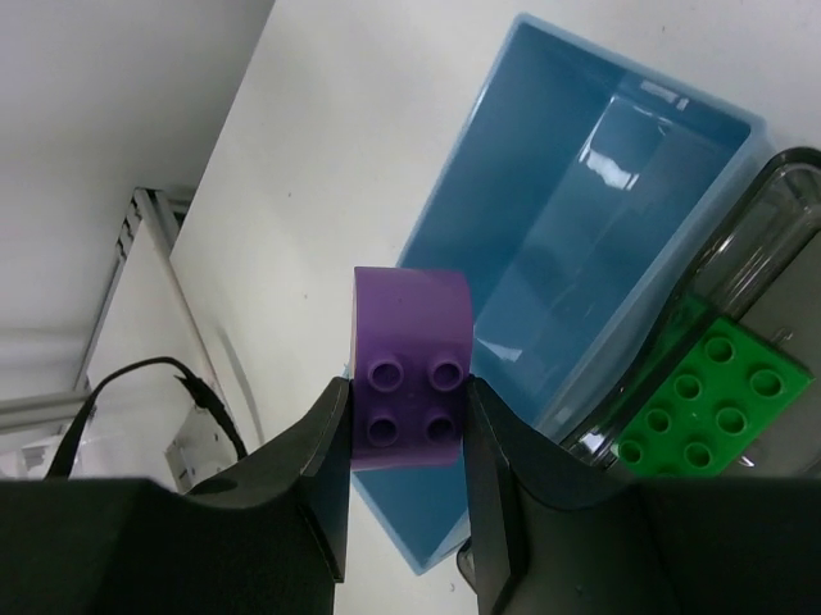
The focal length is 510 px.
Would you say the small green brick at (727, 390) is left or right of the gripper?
Right.

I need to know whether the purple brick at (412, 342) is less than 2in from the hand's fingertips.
Yes.

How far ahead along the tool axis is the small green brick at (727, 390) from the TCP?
0.2in.

